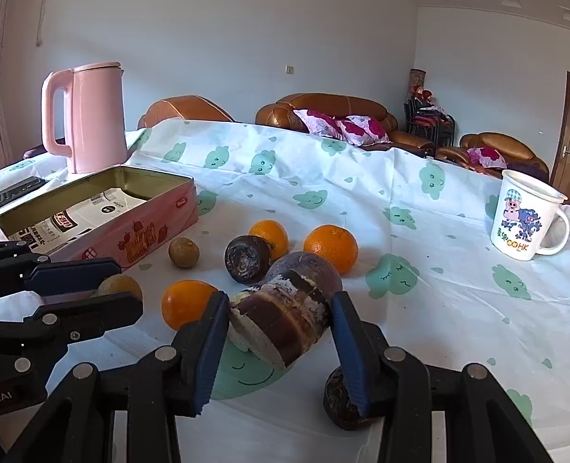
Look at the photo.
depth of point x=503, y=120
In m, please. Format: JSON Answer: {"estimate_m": 2.96}
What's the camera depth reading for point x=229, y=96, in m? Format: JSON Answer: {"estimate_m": 2.55}
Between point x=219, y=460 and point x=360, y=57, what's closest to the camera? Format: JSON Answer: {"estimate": "point x=219, y=460"}
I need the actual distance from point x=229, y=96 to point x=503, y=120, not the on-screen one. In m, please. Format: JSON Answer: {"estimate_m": 3.67}
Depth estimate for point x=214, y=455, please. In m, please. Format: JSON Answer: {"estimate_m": 0.10}
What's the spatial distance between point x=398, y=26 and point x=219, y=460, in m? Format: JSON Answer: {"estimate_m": 4.93}
